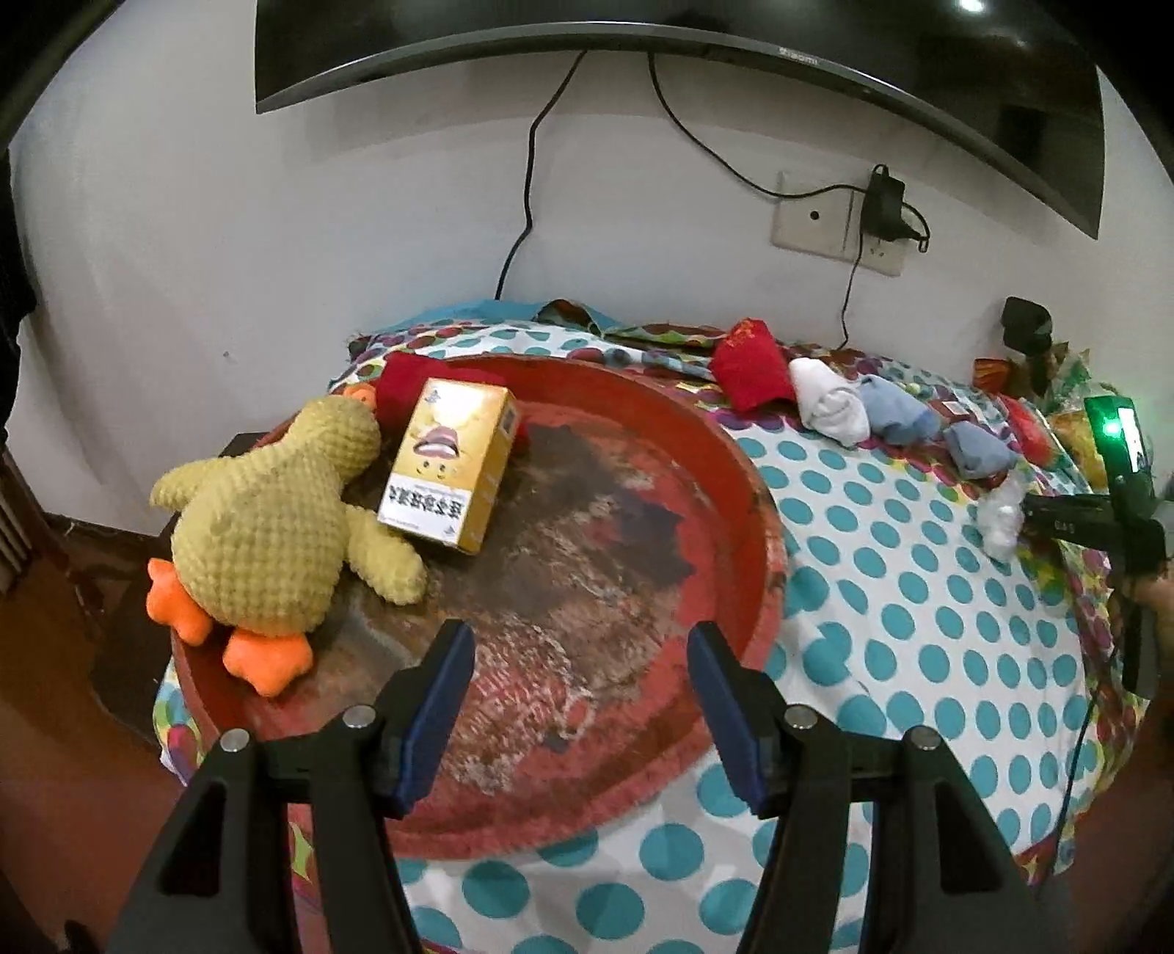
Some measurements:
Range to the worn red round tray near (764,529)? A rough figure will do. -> 20 cm
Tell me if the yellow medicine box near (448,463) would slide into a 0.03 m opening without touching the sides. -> No
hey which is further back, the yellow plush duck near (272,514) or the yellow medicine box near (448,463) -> The yellow medicine box
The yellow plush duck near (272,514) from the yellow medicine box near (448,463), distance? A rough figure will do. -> 9 cm
